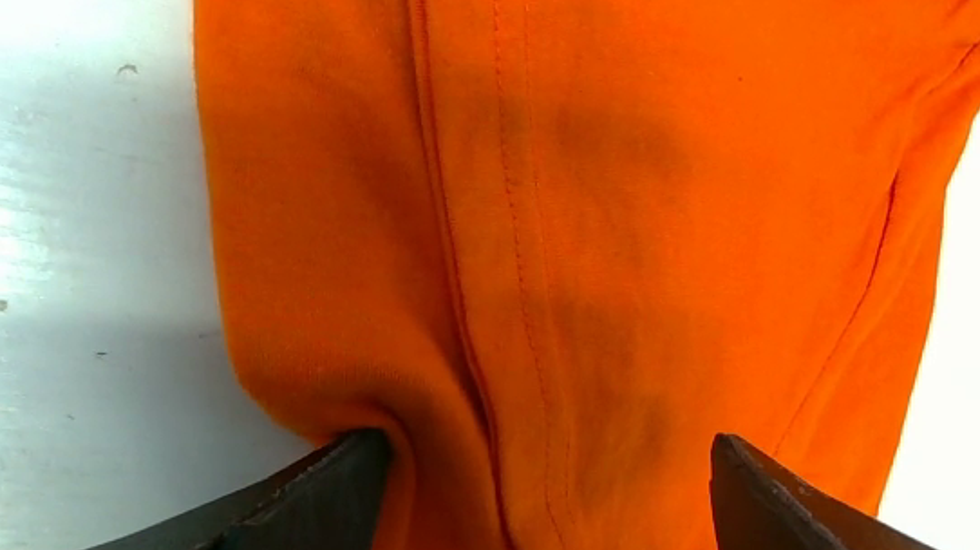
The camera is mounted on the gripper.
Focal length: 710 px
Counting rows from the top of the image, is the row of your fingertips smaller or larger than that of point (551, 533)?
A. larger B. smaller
B
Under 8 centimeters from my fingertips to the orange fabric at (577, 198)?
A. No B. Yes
B
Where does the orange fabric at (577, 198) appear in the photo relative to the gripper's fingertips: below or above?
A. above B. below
A
